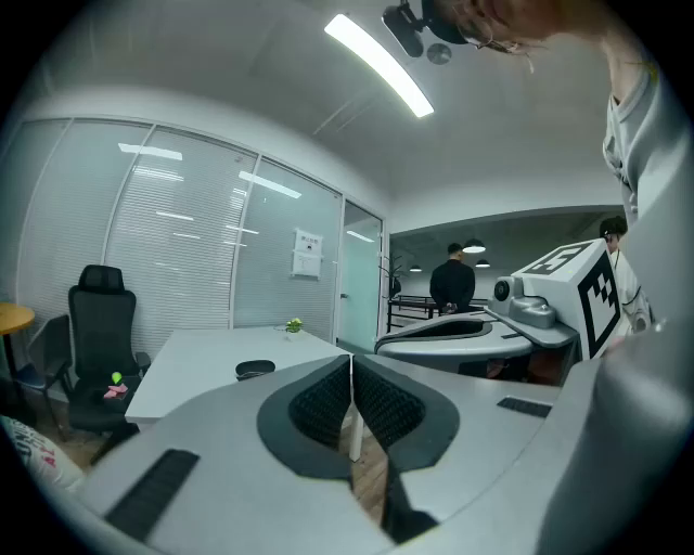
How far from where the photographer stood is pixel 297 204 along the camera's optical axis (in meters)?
1.598

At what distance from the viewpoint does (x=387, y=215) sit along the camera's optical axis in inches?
107.38

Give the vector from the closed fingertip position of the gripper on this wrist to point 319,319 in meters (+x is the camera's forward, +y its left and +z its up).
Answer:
(1.645, 0.325, -0.416)

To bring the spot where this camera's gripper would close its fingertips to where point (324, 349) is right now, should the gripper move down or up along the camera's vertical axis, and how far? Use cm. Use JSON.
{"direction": "down", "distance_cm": 40.0}

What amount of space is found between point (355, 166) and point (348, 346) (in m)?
2.635

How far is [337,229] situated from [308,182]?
64.7 centimetres

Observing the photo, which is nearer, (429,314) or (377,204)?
(429,314)

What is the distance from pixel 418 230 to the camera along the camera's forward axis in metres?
2.444

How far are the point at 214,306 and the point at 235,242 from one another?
0.550 meters

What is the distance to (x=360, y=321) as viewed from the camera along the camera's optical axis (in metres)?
2.304

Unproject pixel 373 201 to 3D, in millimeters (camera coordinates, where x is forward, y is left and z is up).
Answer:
(2466, -406, 1215)

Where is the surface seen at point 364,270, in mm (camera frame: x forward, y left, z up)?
(2380, -245, 93)

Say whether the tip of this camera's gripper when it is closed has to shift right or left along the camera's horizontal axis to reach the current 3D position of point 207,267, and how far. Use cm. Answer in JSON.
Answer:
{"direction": "left", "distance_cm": 110.0}

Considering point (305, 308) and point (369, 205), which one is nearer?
point (305, 308)

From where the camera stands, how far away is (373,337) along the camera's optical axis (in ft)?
8.192

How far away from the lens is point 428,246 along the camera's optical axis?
315.9 centimetres

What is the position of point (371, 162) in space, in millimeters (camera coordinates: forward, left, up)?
(2463, -399, 1976)

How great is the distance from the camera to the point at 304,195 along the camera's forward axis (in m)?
1.646

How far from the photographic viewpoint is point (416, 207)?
96.49 inches

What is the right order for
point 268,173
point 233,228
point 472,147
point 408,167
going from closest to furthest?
1. point 233,228
2. point 268,173
3. point 472,147
4. point 408,167

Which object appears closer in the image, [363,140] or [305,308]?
[305,308]

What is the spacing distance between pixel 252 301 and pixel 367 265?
162.9 cm

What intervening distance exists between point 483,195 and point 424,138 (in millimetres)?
1369

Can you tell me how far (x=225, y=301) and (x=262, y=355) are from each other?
0.682 meters

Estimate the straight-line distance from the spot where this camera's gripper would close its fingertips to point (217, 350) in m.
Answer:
0.979

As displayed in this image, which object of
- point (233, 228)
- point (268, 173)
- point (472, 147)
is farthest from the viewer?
point (472, 147)

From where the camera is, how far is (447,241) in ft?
9.675
